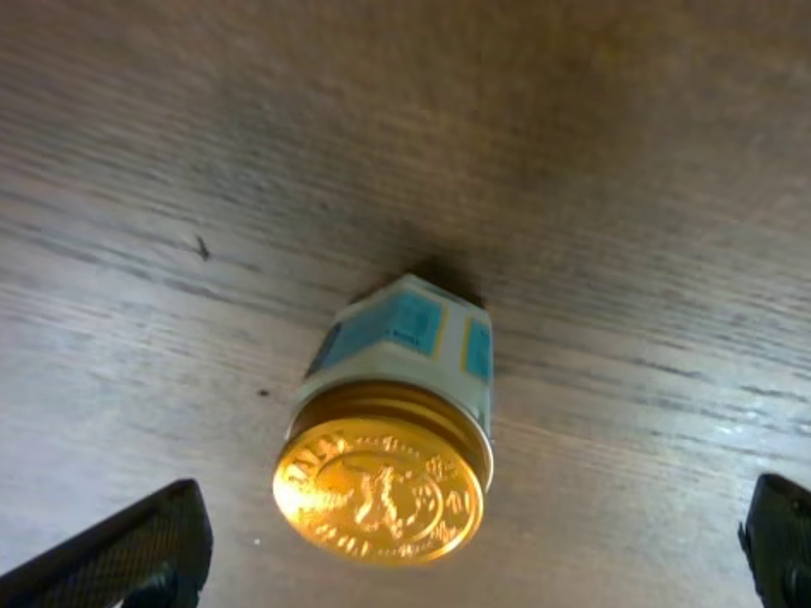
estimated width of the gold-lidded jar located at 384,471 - 3.8cm
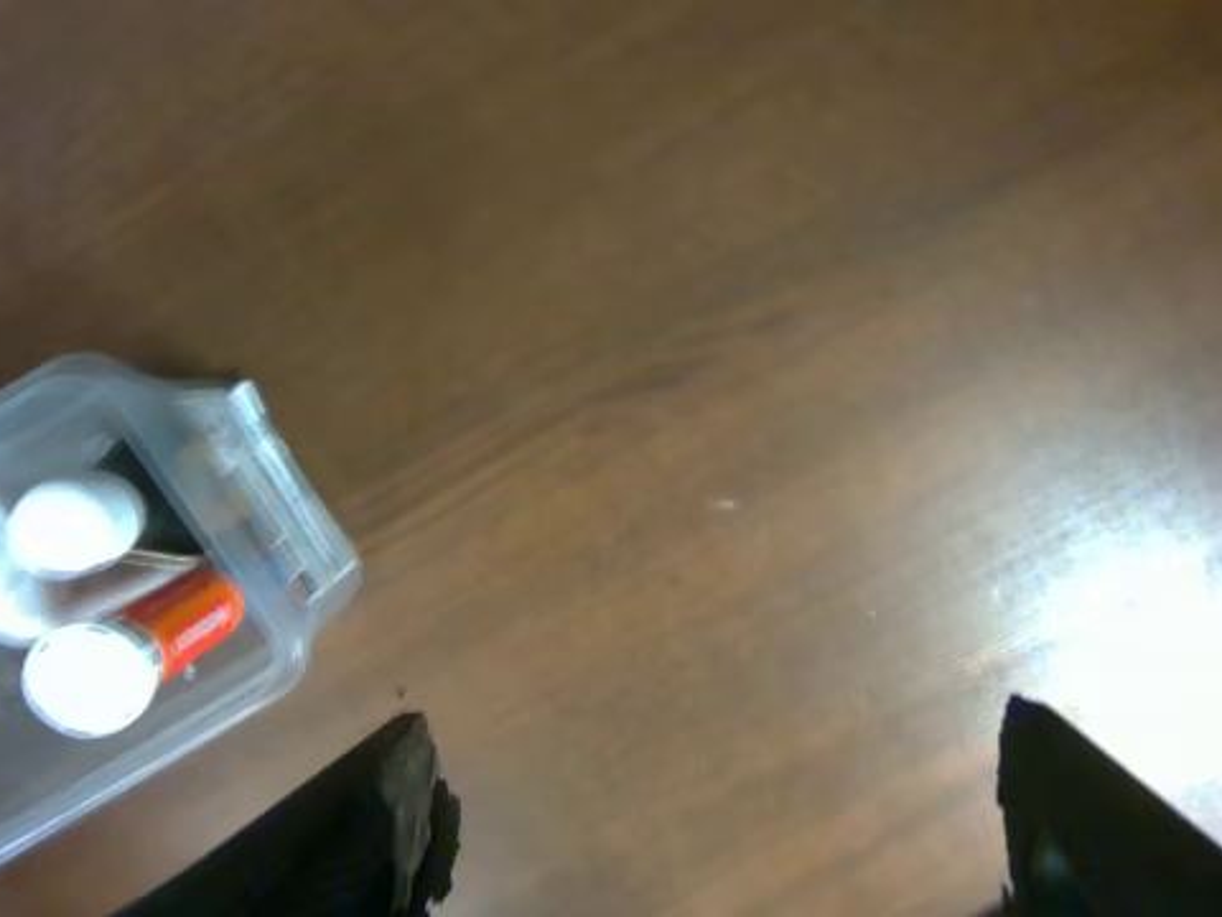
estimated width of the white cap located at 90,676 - 3.8cm
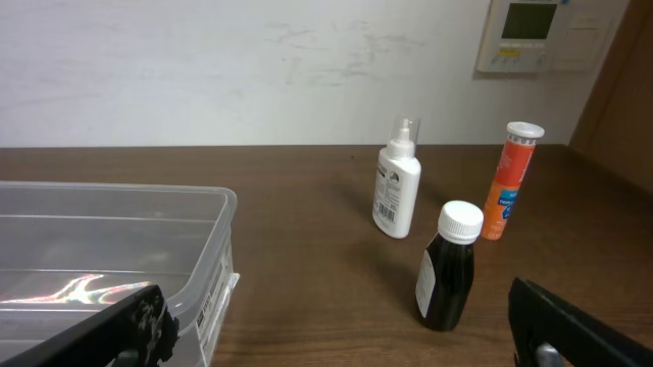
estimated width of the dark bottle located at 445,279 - 3.9cm
